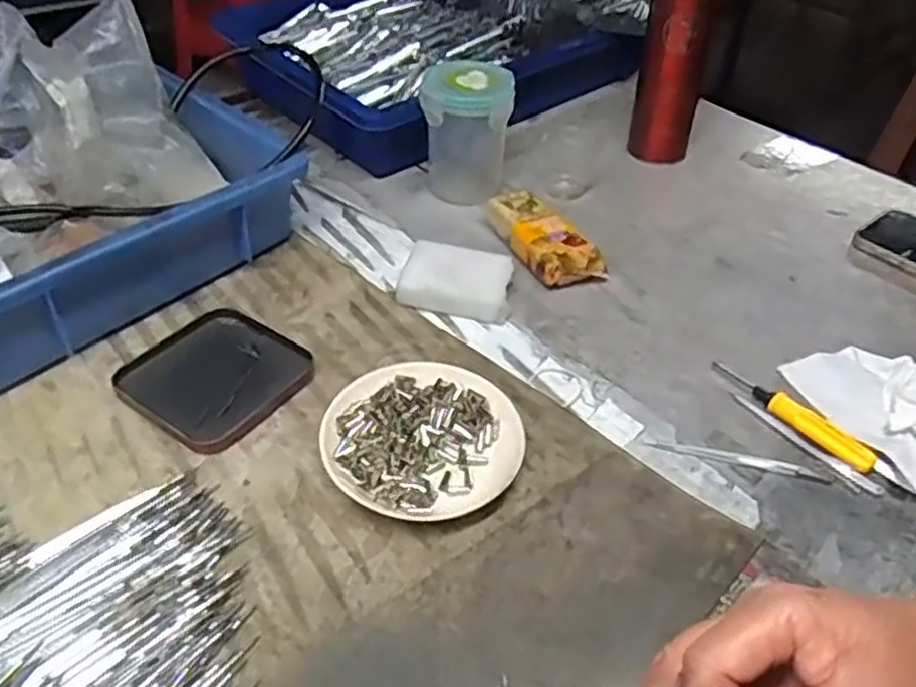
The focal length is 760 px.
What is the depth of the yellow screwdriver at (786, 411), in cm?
49.9
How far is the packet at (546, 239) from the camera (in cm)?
62.8
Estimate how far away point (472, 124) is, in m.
0.640
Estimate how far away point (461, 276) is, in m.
0.580
